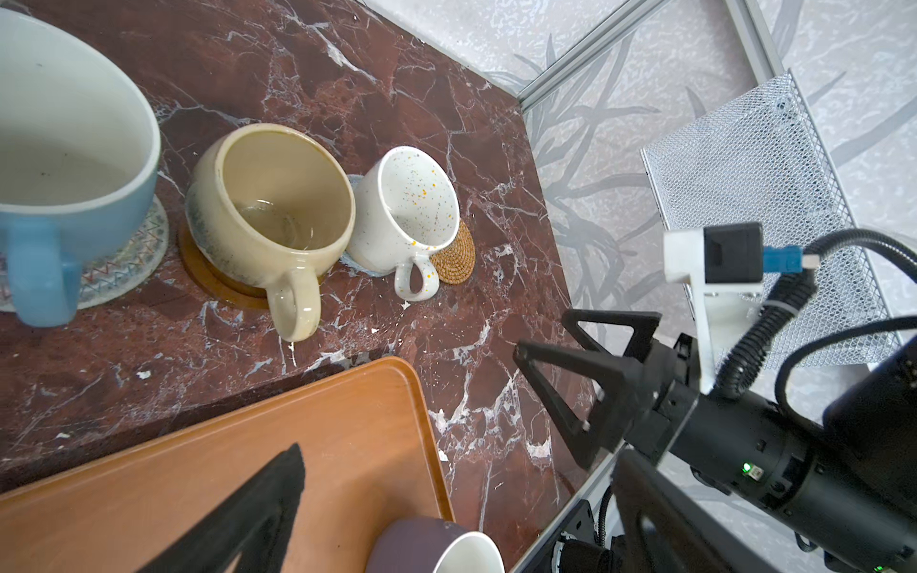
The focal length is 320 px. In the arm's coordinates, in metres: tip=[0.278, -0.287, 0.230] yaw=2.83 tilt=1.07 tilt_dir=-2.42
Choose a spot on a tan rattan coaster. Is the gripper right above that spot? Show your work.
Tan rattan coaster: pixel (453, 261)
Going straight down, the gripper lands at: (255, 447)
Gap right in the picture ≈ 0.194 m
Gap up in the picture ≈ 0.205 m
Picture right, in the arm's axes = (cos(yaw), sin(yaw)) = (cos(2.83), sin(2.83)) = (-0.952, 0.307)
Picture up, in the arm's axes = (-sin(yaw), cos(yaw)) = (-0.307, -0.952)
Move = gap right × picture right + gap up × picture up = 0.194 × (-0.952, 0.307) + 0.205 × (-0.307, -0.952) = (-0.248, -0.136) m
Target = tip + move = (0.278, -0.287) + (-0.248, -0.136) = (0.030, -0.423) m
Distance to move = √((-0.248)² + (-0.136)²) = 0.283 m
Lined up (within 0.02 m)? 0.283 ≥ 0.02, so no
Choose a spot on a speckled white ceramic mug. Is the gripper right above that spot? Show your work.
Speckled white ceramic mug: pixel (409, 217)
Going straight down, the gripper lands at: (255, 447)
Gap right in the picture ≈ 0.101 m
Gap up in the picture ≈ 0.215 m
Picture right, in the arm's axes = (cos(yaw), sin(yaw)) = (cos(2.83), sin(2.83)) = (-0.952, 0.307)
Picture up, in the arm's axes = (-sin(yaw), cos(yaw)) = (-0.307, -0.952)
Move = gap right × picture right + gap up × picture up = 0.101 × (-0.952, 0.307) + 0.215 × (-0.307, -0.952) = (-0.162, -0.174) m
Target = tip + move = (0.278, -0.287) + (-0.162, -0.174) = (0.116, -0.461) m
Distance to move = √((-0.162)² + (-0.174)²) = 0.238 m
Lined up (within 0.02 m)? 0.238 ≥ 0.02, so no
